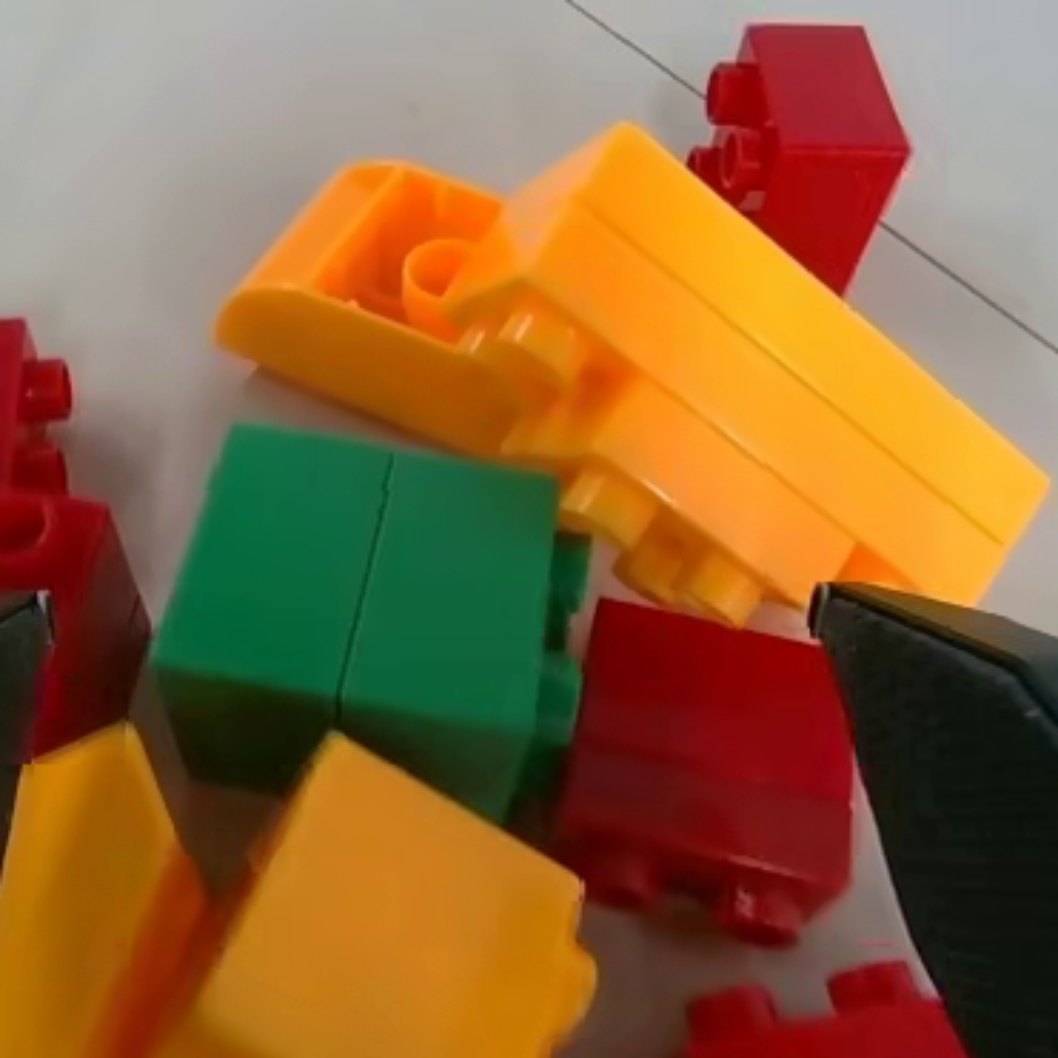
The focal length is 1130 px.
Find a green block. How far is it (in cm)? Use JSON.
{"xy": [249, 651], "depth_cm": 11.0}
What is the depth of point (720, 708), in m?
0.116
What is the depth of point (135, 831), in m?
0.097
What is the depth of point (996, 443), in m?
0.131
